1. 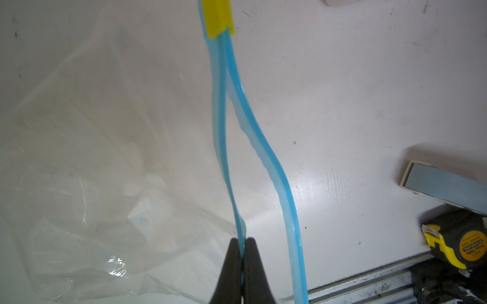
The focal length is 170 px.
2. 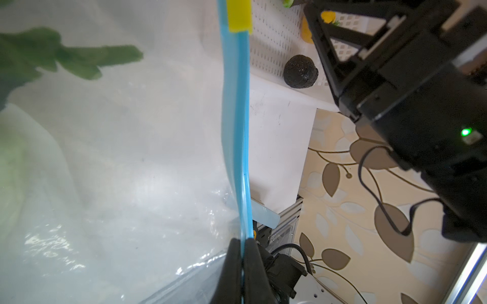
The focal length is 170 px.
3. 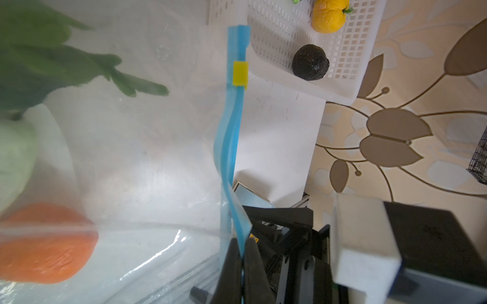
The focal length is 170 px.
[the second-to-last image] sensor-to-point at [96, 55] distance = 15.9 centimeters
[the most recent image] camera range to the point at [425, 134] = 41.8 centimeters
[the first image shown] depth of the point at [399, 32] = 22.2 centimeters
